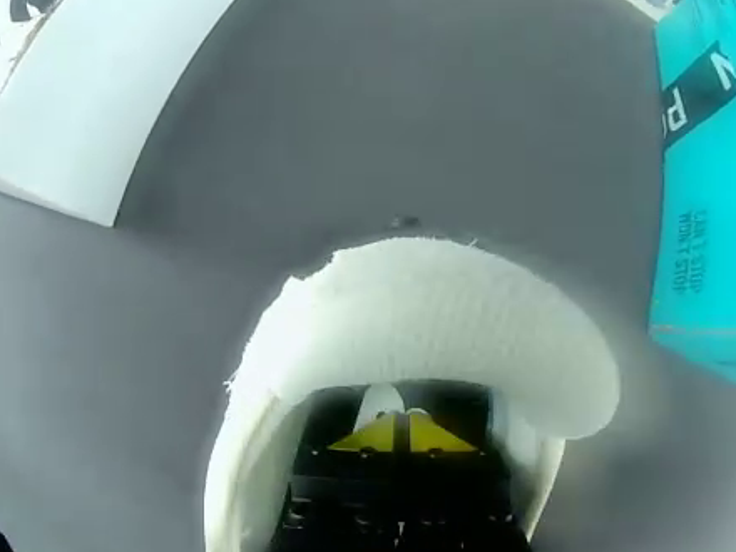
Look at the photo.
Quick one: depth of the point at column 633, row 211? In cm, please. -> It's 15.4 cm away.
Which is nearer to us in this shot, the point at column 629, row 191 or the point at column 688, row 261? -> Should be the point at column 688, row 261.
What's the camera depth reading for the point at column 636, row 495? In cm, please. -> Roughly 13.7 cm from the viewpoint.
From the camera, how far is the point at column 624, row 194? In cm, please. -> Estimated at 15.5 cm.
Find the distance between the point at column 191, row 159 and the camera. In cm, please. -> Around 15.0 cm.
